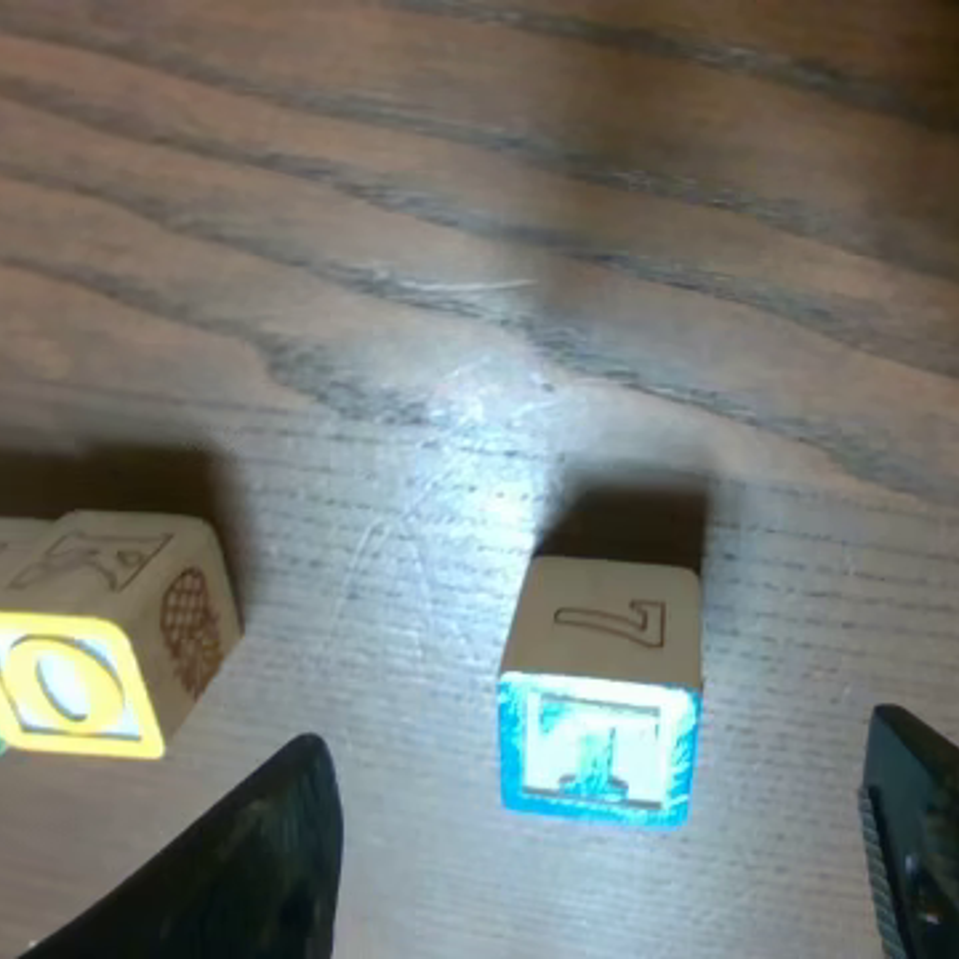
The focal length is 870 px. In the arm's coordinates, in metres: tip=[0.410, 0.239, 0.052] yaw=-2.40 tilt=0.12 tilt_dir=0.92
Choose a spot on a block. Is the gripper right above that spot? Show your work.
Block: pixel (600, 683)
Where the gripper would land: (620, 530)
Error right in the picture ≈ -0.001 m
Error up in the picture ≈ -0.010 m
Picture right, in the arm's axes = (cos(yaw), sin(yaw)) = (cos(-2.40), sin(-2.40)) = (-0.737, -0.675)
Picture up, in the arm's axes = (-sin(yaw), cos(yaw)) = (0.675, -0.737)
Move = error right * picture right + error up * picture up = -0.001 * (-0.737, -0.675) + (-0.010) * (0.675, -0.737) = (-0.006, 0.008) m
Target = tip + move = (0.410, 0.239) + (-0.006, 0.008) = (0.404, 0.247) m
Distance to move = sqrt((-0.006)^2 + 0.008^2) = 0.010 m
Lined up (within 0.02 m)? 0.010 < 0.02, so yes
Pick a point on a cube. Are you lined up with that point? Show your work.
Cube: pixel (97, 635)
Where the gripper would land: (620, 530)
Error right in the picture ≈ -0.079 m
Error up in the picture ≈ -0.008 m
Picture right, in the arm's axes = (cos(yaw), sin(yaw)) = (cos(-2.40), sin(-2.40)) = (-0.737, -0.675)
Picture up, in the arm's axes = (-sin(yaw), cos(yaw)) = (0.675, -0.737)
Move = error right * picture right + error up * picture up = -0.079 * (-0.737, -0.675) + (-0.008) * (0.675, -0.737) = (0.053, 0.059) m
Target = tip + move = (0.410, 0.239) + (0.053, 0.059) = (0.463, 0.298) m
Distance to move = sqrt(0.053^2 + 0.059^2) = 0.079 m
Lined up (within 0.02 m)? 0.079 >= 0.02, so no
